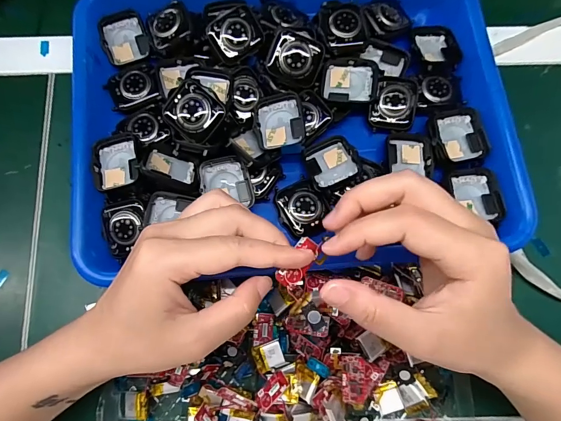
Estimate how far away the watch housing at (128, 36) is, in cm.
29.4
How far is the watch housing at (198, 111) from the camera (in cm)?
25.0
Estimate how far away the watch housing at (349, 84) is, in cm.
27.6
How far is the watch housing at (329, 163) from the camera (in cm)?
26.5
